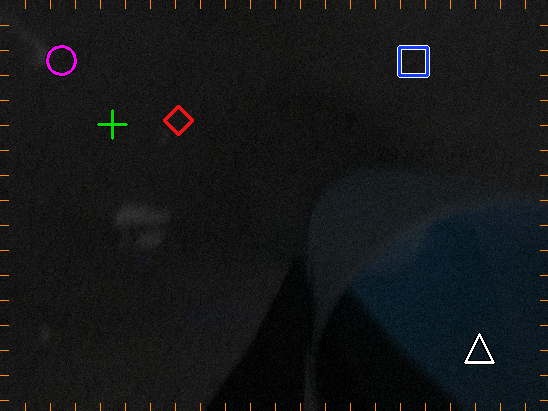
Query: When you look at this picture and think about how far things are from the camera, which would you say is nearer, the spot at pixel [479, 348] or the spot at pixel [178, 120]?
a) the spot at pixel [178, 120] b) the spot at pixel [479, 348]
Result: b) the spot at pixel [479, 348]
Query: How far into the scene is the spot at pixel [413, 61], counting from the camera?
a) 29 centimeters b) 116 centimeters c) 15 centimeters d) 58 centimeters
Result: c) 15 centimeters
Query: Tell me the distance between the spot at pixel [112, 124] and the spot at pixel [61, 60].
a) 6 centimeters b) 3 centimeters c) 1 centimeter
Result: b) 3 centimeters
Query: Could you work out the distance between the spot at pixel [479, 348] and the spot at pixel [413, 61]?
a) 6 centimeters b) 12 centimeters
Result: b) 12 centimeters
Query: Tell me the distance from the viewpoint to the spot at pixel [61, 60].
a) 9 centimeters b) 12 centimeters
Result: b) 12 centimeters
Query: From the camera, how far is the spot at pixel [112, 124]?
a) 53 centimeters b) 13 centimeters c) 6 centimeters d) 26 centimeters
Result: b) 13 centimeters
